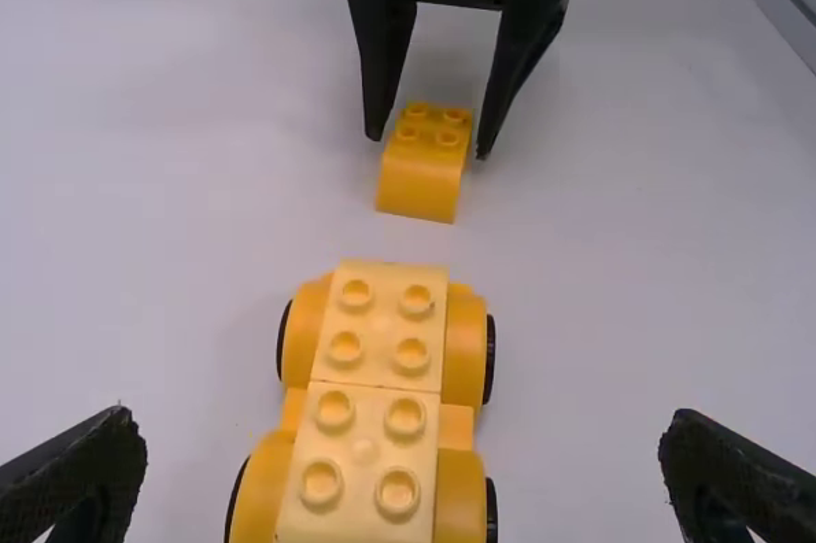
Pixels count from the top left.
Robot self-check: advance 0.7 inches in gripper direction; still short of the car at (x=379, y=391)?

yes

